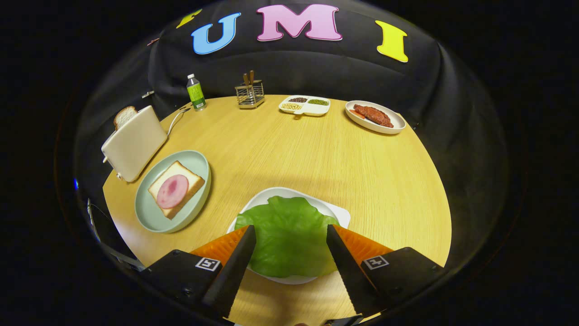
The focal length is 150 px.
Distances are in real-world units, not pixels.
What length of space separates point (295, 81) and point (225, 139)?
45.3cm

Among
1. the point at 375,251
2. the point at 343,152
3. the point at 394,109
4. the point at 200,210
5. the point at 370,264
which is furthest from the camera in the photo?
the point at 394,109

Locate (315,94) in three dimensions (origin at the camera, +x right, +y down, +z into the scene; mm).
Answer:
(98, -386, 588)

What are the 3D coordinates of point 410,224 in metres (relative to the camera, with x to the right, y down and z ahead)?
(0.193, 0.106, 0.173)

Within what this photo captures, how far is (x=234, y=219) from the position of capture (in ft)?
0.641

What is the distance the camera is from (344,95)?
56.3 cm

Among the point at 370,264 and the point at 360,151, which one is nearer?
the point at 370,264

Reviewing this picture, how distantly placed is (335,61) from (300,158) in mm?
530

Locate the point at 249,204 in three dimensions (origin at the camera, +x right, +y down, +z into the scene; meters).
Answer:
(-0.064, 0.059, 0.204)

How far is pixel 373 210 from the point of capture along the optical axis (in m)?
0.201

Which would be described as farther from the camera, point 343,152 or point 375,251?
point 343,152

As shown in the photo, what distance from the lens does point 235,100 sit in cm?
57.6

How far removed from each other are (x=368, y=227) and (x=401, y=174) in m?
0.164

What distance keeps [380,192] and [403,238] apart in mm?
104

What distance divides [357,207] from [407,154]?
0.247m

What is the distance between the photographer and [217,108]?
1.696 feet

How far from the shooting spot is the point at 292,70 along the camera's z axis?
508 millimetres

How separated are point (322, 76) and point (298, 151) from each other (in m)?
0.473

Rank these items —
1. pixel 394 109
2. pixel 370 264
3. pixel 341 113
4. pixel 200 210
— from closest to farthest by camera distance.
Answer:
1. pixel 370 264
2. pixel 200 210
3. pixel 341 113
4. pixel 394 109

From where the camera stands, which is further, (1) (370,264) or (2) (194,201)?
(2) (194,201)

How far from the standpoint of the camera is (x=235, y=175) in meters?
0.257

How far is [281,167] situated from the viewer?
0.272 meters

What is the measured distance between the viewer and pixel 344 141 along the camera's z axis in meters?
0.330
